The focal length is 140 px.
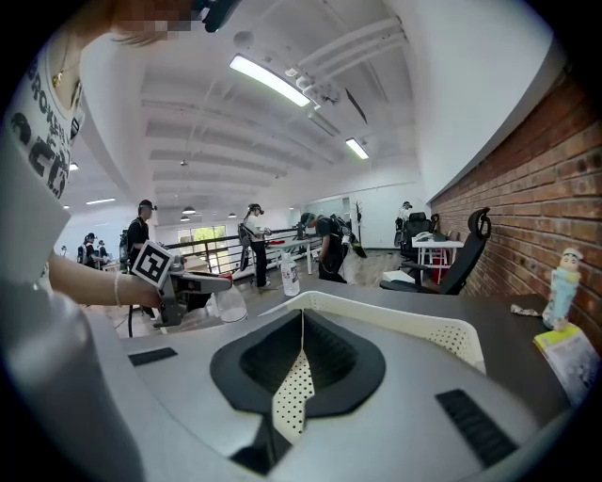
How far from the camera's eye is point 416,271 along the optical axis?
1.08 meters

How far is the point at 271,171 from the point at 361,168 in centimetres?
338.8

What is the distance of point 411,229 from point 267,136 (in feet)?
13.52

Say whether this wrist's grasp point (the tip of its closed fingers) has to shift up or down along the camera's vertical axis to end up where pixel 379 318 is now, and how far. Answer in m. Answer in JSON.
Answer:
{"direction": "down", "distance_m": 0.106}

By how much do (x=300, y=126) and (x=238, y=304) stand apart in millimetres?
3908

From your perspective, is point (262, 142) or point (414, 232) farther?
point (262, 142)

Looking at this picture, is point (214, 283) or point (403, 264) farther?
point (403, 264)

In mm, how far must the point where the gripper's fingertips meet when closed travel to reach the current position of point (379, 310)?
227

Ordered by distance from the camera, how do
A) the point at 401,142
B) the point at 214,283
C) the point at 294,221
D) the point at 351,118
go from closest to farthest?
1. the point at 214,283
2. the point at 351,118
3. the point at 401,142
4. the point at 294,221

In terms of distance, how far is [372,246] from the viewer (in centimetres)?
448.1

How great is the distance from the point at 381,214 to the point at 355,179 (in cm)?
153.3

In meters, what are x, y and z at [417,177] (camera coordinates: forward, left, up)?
(3.344, -3.391, 1.846)

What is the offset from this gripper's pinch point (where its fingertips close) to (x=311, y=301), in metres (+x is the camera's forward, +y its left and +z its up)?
(0.249, -0.031, -0.111)

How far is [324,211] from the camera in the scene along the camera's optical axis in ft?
17.89

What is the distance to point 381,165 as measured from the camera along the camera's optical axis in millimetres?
3976

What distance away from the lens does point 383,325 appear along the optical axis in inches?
9.35

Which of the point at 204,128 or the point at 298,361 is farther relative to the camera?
the point at 204,128

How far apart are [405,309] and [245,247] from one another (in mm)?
2632

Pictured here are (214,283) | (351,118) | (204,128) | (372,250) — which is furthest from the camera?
(372,250)

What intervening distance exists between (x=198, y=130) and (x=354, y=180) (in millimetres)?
4855

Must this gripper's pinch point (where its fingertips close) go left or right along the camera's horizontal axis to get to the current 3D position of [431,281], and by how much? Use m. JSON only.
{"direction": "right", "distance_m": 2.108}

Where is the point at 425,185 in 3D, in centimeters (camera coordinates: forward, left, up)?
(274.8, -304.3, 133.2)

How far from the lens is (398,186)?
3757 mm

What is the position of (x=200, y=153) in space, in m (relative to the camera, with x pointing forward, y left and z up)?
(3.366, 3.089, 2.596)

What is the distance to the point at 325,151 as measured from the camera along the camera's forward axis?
163.96 inches

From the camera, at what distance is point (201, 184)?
4.62 m

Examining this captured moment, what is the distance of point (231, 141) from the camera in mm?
3120
